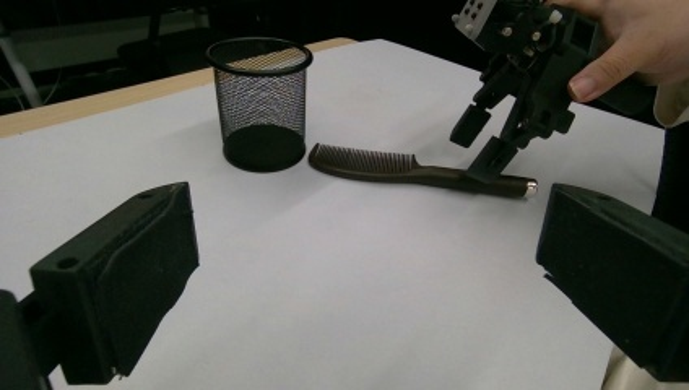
How far does the surface at x=325, y=121 lie from the point of view of this shot?
A: 29 centimetres
B: 13 centimetres
C: 19 centimetres
D: 42 centimetres
Answer: D: 42 centimetres
Please report the distance between the lens and the surface at x=13, y=153.
A: 32 centimetres
B: 22 centimetres
C: 15 centimetres
Answer: A: 32 centimetres
From where this photo was taken, how far away is the surface at x=181, y=278?
A: 8 centimetres
B: 12 centimetres
C: 6 centimetres
D: 18 centimetres
Answer: A: 8 centimetres
How far is the surface at x=475, y=324 from where the picture was taken?
A: 23 centimetres
B: 14 centimetres
C: 5 centimetres
D: 9 centimetres
Answer: A: 23 centimetres
the surface at x=322, y=215 or the surface at x=424, y=156 nearer to camera
A: the surface at x=424, y=156
B: the surface at x=322, y=215
Answer: B: the surface at x=322, y=215
